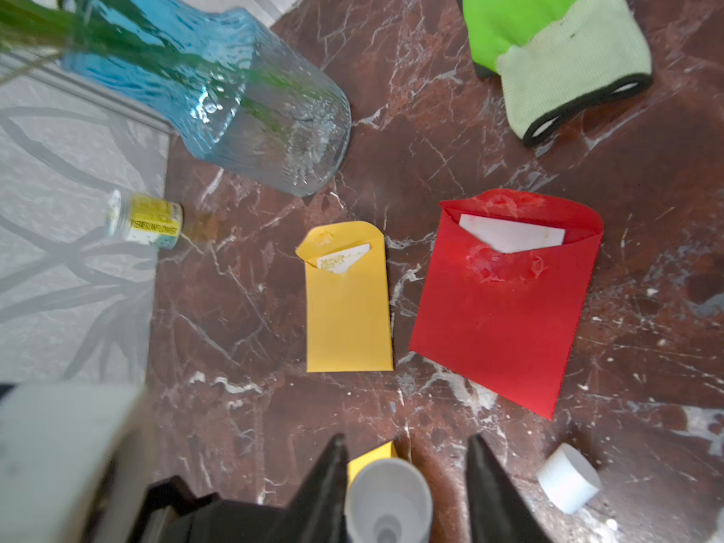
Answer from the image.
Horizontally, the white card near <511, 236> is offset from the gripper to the right.
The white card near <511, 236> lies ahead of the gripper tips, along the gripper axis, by 0.137 m.
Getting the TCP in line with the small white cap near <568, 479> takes 0.085 m to the right and 0.076 m down.
